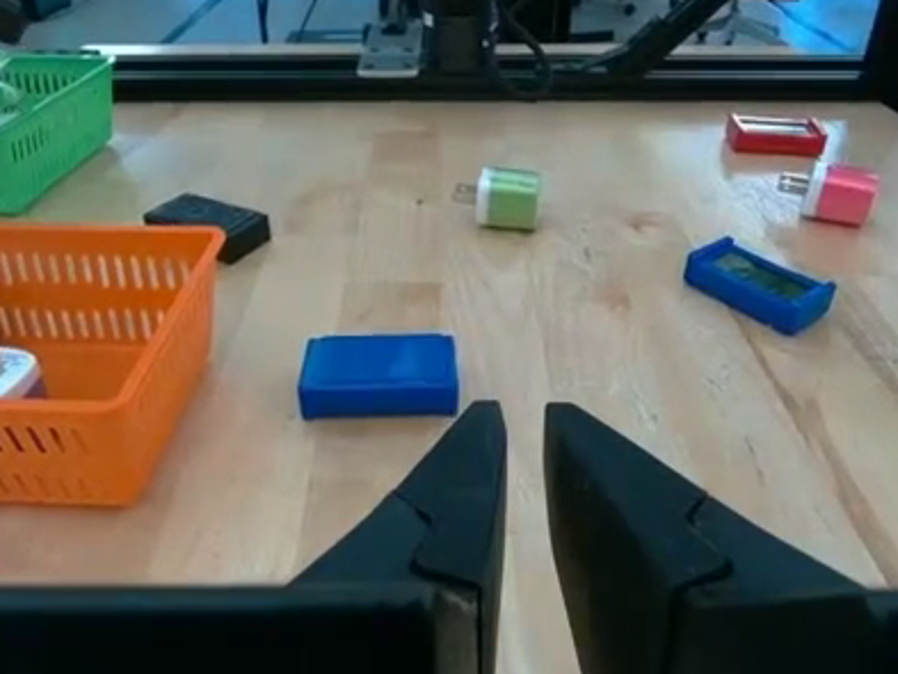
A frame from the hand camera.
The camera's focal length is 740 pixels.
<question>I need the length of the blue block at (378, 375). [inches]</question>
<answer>Estimated 2.4 in.</answer>
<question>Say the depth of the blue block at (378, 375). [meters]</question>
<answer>Its depth is about 0.287 m.</answer>
